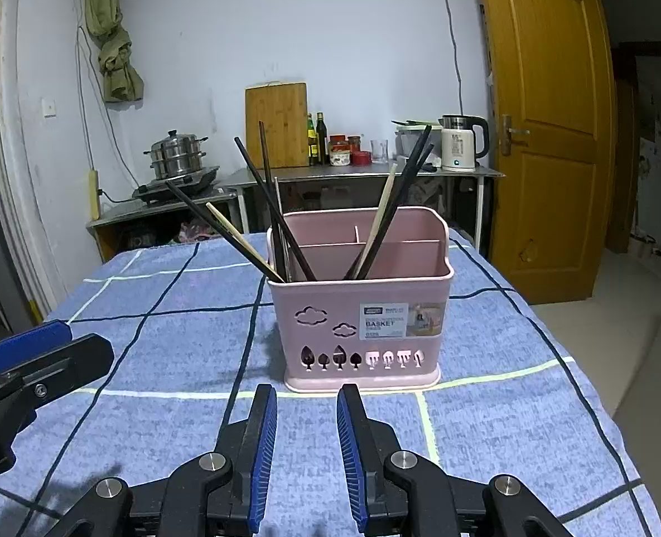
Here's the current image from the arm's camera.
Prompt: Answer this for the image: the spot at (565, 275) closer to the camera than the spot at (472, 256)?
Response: no

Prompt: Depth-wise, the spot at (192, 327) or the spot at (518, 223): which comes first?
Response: the spot at (192, 327)

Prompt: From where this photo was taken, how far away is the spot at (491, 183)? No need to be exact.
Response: 5 ft

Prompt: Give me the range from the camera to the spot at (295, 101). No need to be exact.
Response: 5 ft

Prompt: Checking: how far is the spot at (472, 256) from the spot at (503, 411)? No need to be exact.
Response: 1 ft

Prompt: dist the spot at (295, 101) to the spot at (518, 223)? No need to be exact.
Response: 4 ft

